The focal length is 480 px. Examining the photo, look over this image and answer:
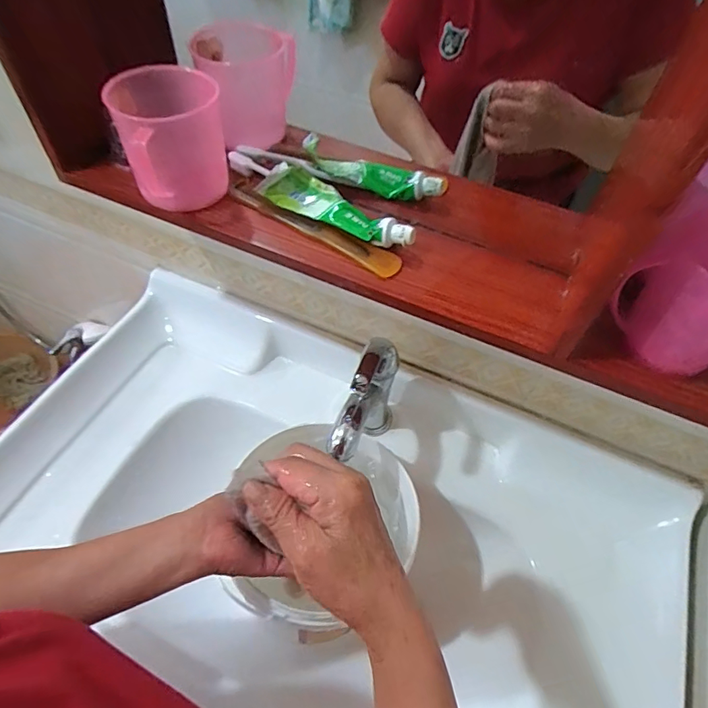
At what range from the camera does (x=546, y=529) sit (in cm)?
62.7

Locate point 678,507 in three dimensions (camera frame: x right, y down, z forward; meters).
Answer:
(0.390, 0.185, 0.573)

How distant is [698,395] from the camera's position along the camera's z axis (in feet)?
1.201

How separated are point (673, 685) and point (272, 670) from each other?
44.2 cm

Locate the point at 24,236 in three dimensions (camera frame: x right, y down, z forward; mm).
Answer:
(-612, -219, 884)

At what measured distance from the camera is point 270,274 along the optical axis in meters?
0.645

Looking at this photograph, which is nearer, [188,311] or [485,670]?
[485,670]

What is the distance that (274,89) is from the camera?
0.495 meters

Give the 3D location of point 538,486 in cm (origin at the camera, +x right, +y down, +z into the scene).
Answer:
(24.6, 17.6, 63.4)

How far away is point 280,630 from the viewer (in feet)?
1.986

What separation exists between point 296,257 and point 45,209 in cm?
59.1

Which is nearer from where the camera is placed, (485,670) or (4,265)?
(485,670)

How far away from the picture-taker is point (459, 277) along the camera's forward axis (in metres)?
0.429

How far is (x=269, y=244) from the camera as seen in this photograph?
17.21 inches

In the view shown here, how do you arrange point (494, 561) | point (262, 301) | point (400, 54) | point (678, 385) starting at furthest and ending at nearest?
point (400, 54) > point (262, 301) > point (494, 561) > point (678, 385)

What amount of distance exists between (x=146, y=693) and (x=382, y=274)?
33.3cm

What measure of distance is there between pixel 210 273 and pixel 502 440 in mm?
480

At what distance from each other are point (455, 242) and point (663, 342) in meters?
0.194

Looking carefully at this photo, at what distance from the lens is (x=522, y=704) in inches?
19.71

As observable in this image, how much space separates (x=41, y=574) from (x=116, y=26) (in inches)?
22.86

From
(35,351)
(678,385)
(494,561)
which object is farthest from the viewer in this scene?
(35,351)

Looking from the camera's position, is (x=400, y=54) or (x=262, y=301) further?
(x=400, y=54)

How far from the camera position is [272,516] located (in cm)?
27.7
